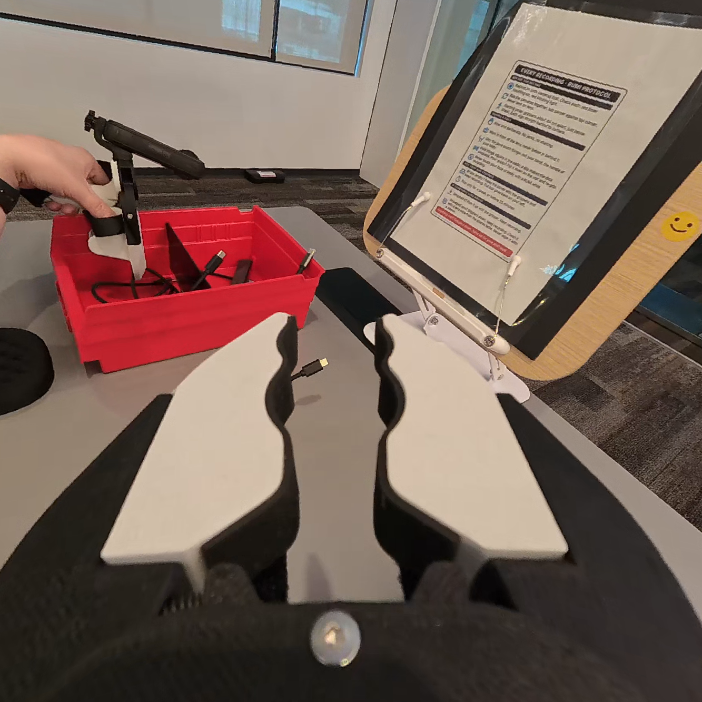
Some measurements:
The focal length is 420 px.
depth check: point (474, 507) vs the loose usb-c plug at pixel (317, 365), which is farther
The loose usb-c plug at pixel (317, 365)

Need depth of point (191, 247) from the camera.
64.4 centimetres

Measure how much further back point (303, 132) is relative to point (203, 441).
316.6 centimetres

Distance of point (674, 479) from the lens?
160.7 centimetres

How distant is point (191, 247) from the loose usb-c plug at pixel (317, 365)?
31.2 centimetres

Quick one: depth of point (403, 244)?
54.3 centimetres

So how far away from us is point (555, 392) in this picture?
187.7 centimetres

